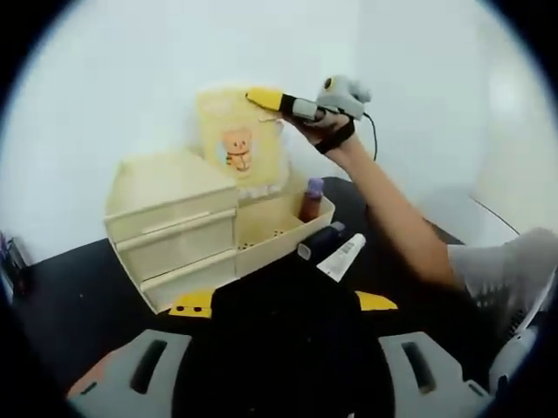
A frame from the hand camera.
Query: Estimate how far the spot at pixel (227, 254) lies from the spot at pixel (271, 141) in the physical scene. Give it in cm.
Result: 17.8 centimeters
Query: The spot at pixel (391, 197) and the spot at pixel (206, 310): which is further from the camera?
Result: The spot at pixel (391, 197)
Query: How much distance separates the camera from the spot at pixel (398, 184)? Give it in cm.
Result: 55.8 centimeters
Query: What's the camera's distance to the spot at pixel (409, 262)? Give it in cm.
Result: 24.5 centimeters
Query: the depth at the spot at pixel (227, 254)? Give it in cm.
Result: 21.1 centimeters
